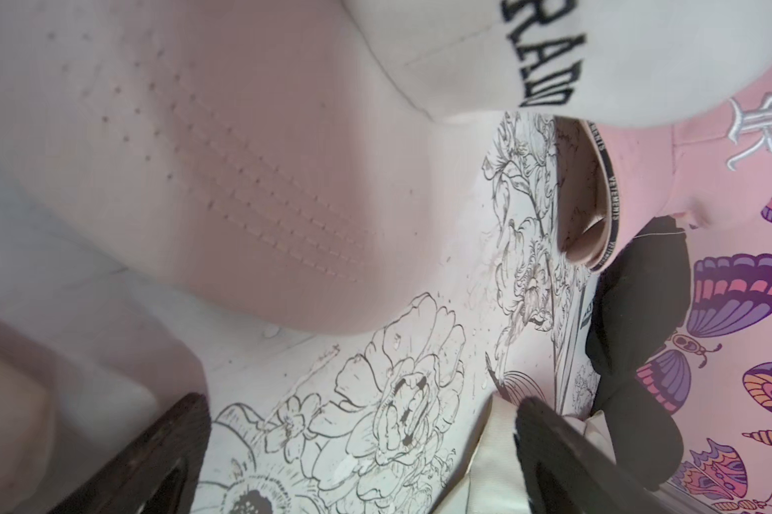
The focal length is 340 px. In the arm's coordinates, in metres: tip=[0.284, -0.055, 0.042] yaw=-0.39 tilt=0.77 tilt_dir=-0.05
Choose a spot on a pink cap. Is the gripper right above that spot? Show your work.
Pink cap: at (761, 134)
Where the gripper would land: (299, 357)
Gap right in the picture: about 0.273 m
Gap up in the picture: about 0.073 m
Picture right, in the arm's axes = (cos(yaw), sin(yaw)) = (cos(-0.39), sin(-0.39)) = (0.925, -0.380)
Picture up, in the arm's axes = (-sin(yaw), cos(yaw)) = (0.380, 0.925)
Move = gap right * picture right + gap up * picture up = 0.273 * (0.925, -0.380) + 0.073 * (0.380, 0.925) = (0.280, -0.036) m
Target = tip + move = (0.284, -0.055) + (0.280, -0.036) = (0.564, -0.091) m
Length of the move = sqrt(0.280^2 + (-0.036)^2) = 0.282 m
Lined up (within 0.02 m)? 0.282 >= 0.02, so no
